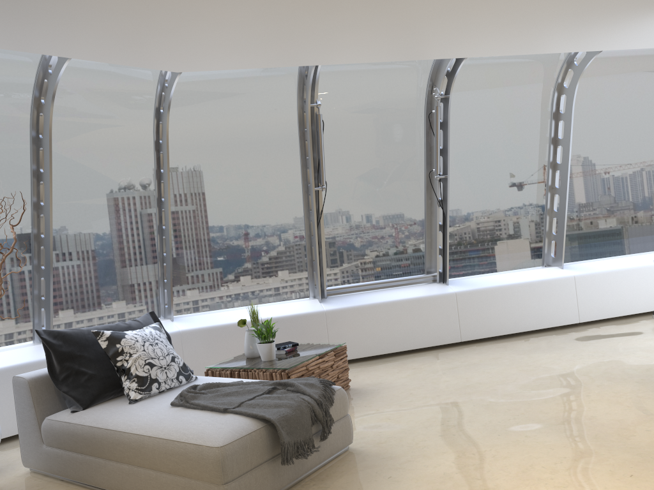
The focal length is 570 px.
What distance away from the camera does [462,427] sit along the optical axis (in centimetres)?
387

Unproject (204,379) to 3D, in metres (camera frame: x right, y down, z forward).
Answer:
(-0.92, 1.01, 4.24)

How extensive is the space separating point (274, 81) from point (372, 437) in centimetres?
365

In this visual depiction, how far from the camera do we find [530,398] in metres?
4.33

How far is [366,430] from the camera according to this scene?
404 cm

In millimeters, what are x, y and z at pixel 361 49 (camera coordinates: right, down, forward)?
(279, -1599, 4626)

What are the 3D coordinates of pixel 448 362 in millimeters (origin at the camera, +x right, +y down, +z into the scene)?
(1250, 1204, 5817)

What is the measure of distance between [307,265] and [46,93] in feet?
10.4

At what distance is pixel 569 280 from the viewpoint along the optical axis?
267 inches

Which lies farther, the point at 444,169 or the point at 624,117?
the point at 624,117

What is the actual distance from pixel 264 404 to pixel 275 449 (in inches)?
10.6

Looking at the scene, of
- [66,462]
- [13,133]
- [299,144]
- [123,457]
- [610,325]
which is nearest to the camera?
[123,457]

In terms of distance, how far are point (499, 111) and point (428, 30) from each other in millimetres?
2563

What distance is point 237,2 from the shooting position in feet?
11.5

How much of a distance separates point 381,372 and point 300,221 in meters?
1.91

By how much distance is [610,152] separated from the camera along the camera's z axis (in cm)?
709

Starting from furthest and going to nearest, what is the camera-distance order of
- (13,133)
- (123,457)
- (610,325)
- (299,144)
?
(610,325)
(299,144)
(13,133)
(123,457)

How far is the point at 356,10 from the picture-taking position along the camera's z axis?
383 cm

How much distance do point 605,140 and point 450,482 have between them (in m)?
5.49

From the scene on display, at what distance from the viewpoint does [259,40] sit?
4.17 m

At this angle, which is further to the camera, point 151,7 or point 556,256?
point 556,256

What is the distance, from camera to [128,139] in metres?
5.61

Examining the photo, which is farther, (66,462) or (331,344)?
(331,344)
